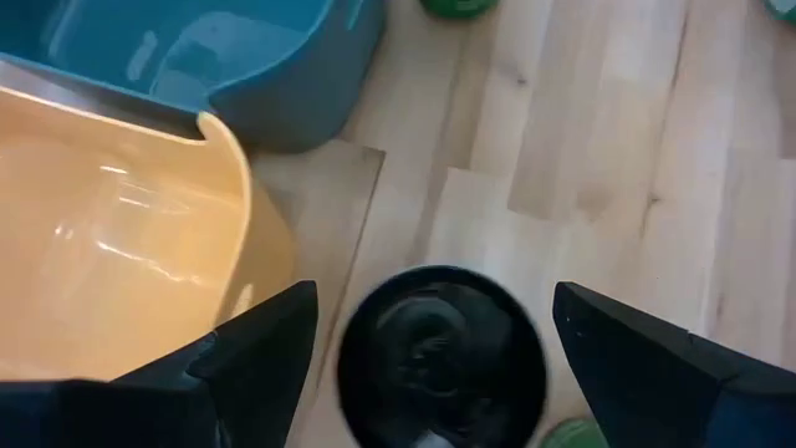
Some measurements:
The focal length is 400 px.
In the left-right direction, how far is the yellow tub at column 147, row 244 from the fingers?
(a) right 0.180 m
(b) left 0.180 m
(b) left 0.180 m
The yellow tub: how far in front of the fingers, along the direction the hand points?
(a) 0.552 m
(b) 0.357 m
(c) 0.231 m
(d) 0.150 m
(d) 0.150 m
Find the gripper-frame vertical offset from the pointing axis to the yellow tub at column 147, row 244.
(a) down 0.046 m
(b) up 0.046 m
(a) down 0.046 m
